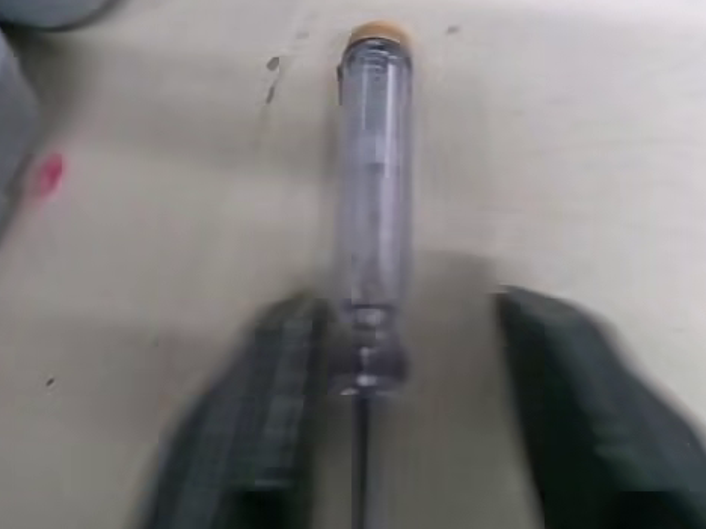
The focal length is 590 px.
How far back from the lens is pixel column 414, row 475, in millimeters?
87 millimeters from the camera.
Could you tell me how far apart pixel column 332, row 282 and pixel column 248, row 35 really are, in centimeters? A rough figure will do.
6 centimeters
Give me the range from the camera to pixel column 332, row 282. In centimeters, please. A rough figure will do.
10 centimeters.
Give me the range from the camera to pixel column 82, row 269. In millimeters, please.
It's about 104 millimeters away.
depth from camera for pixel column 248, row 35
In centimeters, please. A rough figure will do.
12 centimeters, roughly.
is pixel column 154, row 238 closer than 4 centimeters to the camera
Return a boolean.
false
